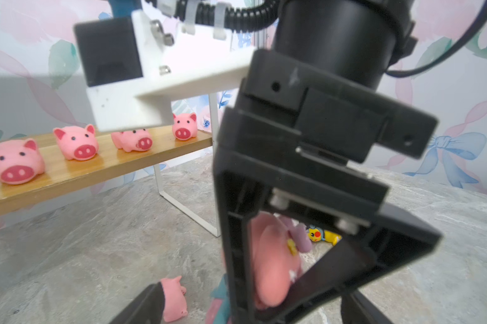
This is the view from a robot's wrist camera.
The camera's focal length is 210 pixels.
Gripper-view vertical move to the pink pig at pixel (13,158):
Up.
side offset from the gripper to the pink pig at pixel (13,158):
Left 18.9 cm.
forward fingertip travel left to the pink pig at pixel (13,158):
9.1 cm.
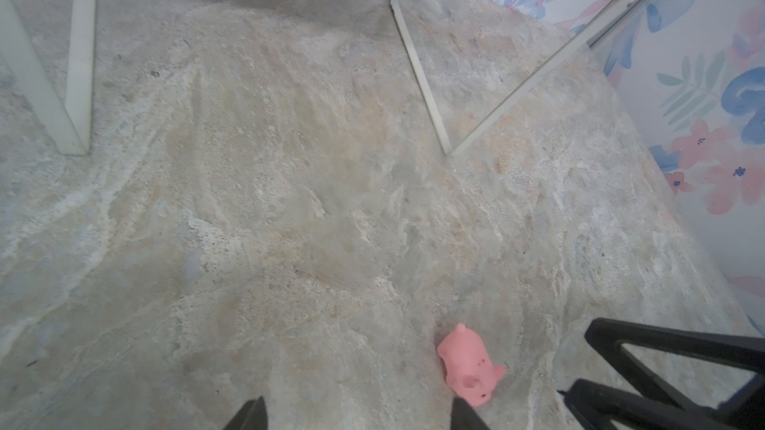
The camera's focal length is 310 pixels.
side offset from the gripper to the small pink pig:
Right 7.6 cm.
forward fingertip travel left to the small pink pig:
8.1 cm.
